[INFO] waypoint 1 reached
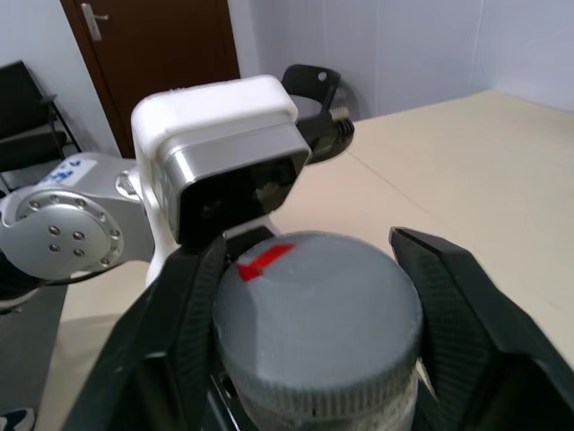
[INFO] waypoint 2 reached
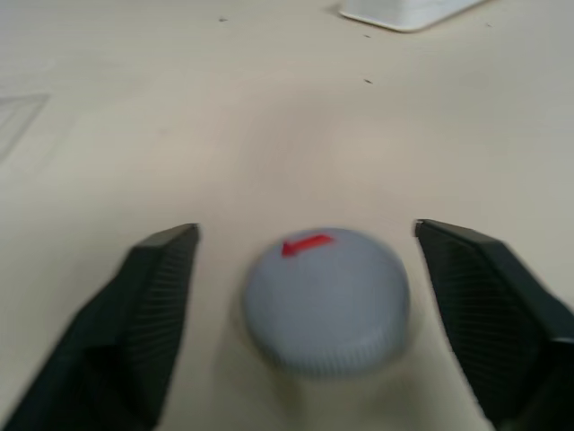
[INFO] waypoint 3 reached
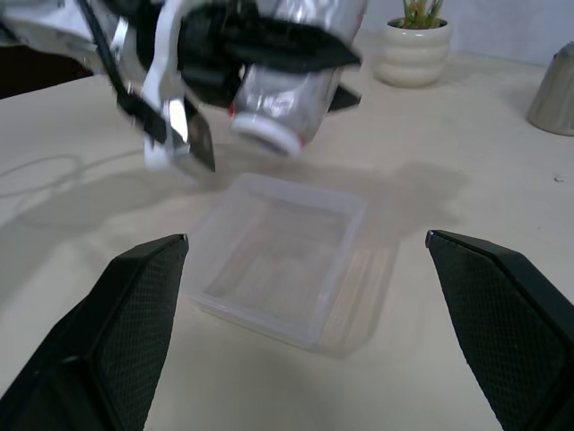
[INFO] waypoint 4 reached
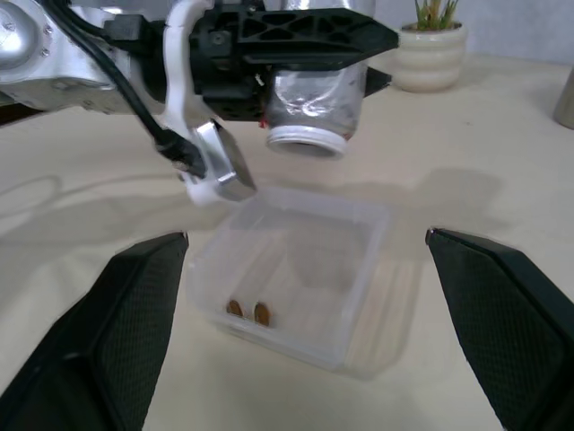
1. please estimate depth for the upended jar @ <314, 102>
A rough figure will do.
6 inches
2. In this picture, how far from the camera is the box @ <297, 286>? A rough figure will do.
10 inches
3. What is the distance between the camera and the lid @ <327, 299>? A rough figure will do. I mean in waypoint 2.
4 inches
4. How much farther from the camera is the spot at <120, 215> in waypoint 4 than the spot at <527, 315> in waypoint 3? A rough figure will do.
11 inches
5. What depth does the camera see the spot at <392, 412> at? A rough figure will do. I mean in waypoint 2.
3 inches
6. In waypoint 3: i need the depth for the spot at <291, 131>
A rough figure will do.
8 inches
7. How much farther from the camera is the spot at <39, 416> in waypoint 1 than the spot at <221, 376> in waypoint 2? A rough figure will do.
7 inches
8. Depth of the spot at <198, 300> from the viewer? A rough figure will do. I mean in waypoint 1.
3 inches
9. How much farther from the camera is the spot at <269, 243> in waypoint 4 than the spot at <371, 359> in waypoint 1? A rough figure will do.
9 inches
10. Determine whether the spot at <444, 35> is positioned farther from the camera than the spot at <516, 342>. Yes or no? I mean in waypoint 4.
yes
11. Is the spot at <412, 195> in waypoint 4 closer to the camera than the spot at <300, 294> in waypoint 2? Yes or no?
no
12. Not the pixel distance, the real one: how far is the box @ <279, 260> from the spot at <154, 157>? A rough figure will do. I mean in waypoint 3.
5 inches
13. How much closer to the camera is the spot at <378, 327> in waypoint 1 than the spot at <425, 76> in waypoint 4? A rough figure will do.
17 inches
